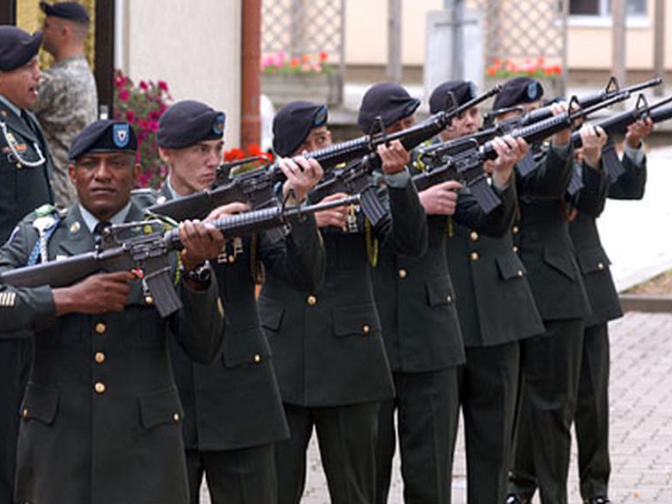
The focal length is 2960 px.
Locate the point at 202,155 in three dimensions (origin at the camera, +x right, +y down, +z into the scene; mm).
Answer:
(-443, -320, 9850)

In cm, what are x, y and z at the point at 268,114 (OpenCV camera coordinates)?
(-62, -126, 2710)

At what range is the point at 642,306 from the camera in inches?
967

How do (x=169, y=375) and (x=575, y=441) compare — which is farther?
(x=575, y=441)

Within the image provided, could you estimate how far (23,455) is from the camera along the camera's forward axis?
28.8ft

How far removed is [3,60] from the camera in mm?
11512

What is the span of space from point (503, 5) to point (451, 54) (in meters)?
23.9

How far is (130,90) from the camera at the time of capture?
742 inches

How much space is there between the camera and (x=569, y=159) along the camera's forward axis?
1262 centimetres

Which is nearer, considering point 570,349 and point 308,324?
point 308,324

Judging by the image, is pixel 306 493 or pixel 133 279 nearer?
pixel 133 279

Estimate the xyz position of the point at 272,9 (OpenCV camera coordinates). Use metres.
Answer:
(-0.97, -3.67, 44.78)

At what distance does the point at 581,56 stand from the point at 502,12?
12.0ft

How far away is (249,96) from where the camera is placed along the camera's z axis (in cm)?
2245

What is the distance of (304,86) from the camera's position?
4194 centimetres

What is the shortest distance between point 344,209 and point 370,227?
0.21m

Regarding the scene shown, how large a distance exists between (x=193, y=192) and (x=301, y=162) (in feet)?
1.27

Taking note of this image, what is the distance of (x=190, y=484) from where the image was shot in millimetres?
9844

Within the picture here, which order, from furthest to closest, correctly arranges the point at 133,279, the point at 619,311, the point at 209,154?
the point at 619,311 → the point at 209,154 → the point at 133,279

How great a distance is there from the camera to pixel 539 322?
12.7m

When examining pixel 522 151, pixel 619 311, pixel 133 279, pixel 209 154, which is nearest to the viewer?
pixel 133 279

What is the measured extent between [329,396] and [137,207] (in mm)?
2067

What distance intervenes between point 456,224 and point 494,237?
45 cm
